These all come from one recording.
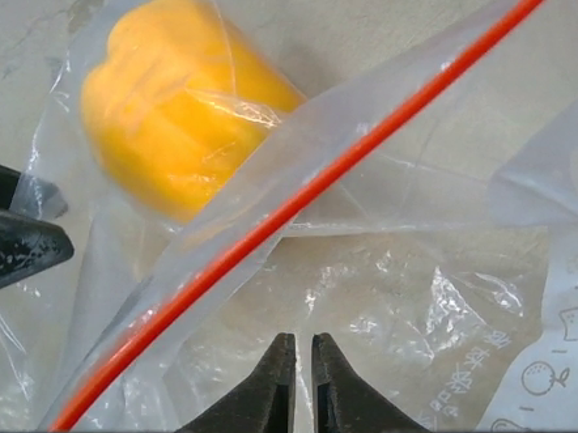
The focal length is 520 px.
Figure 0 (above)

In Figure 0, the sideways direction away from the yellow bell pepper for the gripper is right.
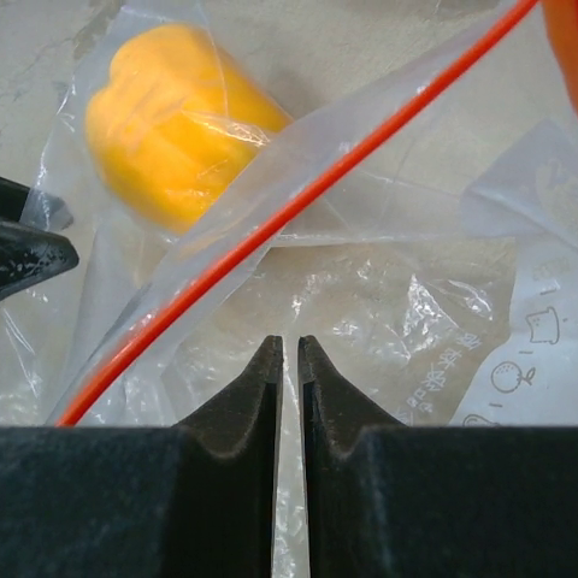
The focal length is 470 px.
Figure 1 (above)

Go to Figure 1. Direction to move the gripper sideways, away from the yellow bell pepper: right.
